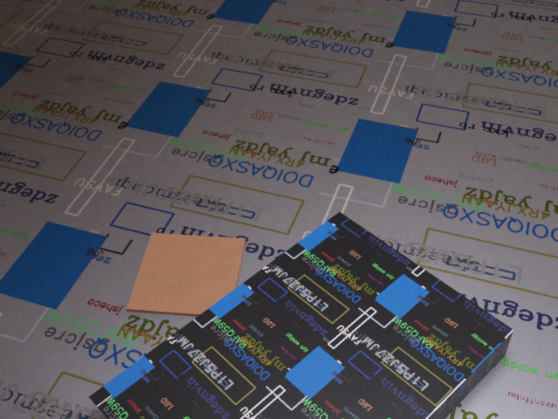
larger camera distance pixel <249, 402> or pixel <193, 222>: Pixel <193, 222>
camera depth of the tile @ <186, 273>: 0.544 m
farthest of pixel <421, 88> and pixel <433, 326>: Pixel <421, 88>
camera-to-pixel <302, 250> distance: 0.520 m
pixel <44, 215> distance from viewpoint: 0.598 m
true distance the tile @ <186, 273> to pixel <433, 326>: 0.190 m
